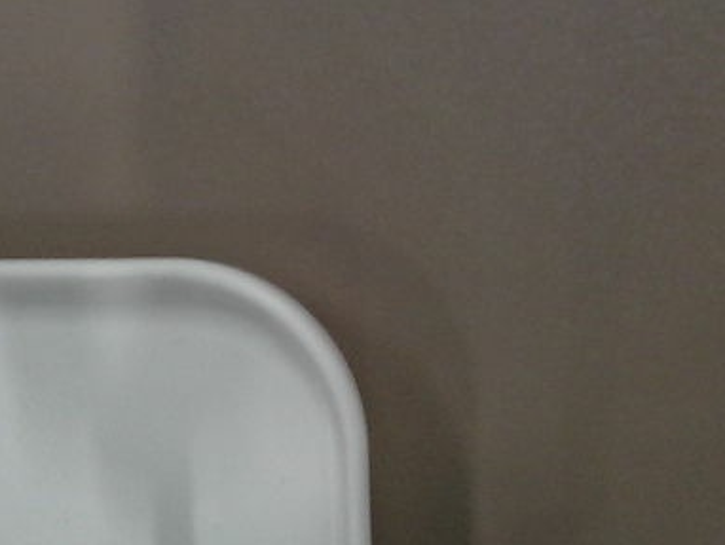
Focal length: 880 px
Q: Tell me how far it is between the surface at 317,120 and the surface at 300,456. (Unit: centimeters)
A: Roughly 6.4 cm.
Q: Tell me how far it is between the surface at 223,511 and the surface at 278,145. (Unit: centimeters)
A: Roughly 7.4 cm.
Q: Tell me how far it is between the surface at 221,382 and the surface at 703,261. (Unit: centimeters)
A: Roughly 9.0 cm.
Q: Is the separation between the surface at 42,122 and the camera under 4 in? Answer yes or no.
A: No.
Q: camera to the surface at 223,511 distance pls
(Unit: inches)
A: Looks like 6.9 in.
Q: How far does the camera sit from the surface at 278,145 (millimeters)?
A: It's about 163 mm away.
